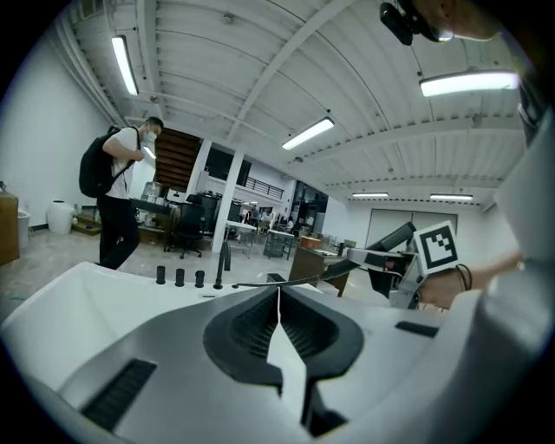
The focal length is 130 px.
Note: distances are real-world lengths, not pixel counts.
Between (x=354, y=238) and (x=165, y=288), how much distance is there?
19.789 feet

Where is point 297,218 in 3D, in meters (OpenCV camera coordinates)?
(0.887, -0.135, 5.668)

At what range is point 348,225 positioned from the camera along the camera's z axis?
532.8 centimetres

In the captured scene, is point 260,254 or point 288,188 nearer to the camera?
point 260,254

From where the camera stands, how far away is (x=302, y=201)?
5.60m

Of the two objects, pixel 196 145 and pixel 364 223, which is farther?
pixel 364 223

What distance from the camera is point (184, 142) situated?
9.448 feet

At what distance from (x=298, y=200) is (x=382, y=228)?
12.439 feet

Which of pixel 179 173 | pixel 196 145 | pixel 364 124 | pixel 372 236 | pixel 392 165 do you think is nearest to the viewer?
pixel 364 124

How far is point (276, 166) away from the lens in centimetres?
379.9

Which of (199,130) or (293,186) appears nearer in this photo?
(199,130)

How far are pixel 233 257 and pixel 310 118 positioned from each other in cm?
338.9

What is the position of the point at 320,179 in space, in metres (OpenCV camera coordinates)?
(1.610, -1.588, 4.666)

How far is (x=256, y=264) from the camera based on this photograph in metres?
3.02

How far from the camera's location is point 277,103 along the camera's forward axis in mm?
1780

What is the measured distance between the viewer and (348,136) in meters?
2.13

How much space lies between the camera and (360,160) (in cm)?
278.8

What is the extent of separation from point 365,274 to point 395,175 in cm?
330.1

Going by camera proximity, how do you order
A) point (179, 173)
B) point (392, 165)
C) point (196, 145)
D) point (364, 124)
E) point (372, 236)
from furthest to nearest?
point (372, 236), point (179, 173), point (196, 145), point (392, 165), point (364, 124)

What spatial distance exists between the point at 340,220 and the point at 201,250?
5.41 m

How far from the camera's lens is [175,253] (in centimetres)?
221.6

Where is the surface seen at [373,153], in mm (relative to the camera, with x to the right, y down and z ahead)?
(2140, -1527, 2350)

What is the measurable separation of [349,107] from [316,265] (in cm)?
238.8
